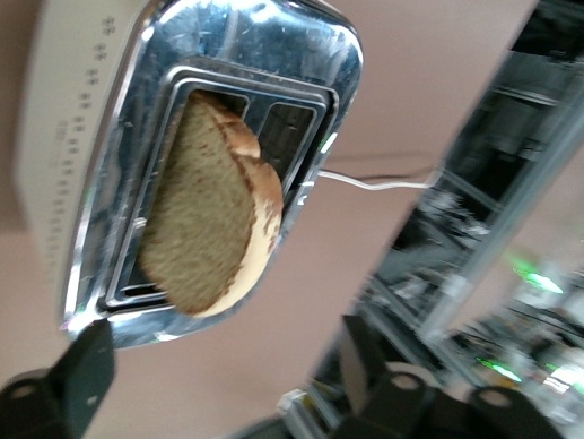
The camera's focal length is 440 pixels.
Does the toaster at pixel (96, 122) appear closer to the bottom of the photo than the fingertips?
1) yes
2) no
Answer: 2
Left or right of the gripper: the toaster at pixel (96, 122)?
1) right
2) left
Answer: 2
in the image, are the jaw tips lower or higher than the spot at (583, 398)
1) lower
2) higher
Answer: 2
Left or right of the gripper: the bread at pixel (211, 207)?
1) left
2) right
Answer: 1
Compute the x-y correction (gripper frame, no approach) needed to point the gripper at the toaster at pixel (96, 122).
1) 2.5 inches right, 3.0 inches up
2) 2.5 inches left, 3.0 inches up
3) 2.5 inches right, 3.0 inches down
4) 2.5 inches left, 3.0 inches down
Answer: 2
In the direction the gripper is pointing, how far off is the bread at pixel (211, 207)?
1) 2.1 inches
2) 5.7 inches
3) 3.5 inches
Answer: 1
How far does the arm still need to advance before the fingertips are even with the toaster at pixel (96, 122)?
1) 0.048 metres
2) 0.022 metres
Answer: 1
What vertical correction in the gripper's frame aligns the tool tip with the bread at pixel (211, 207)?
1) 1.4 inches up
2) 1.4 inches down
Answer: 1
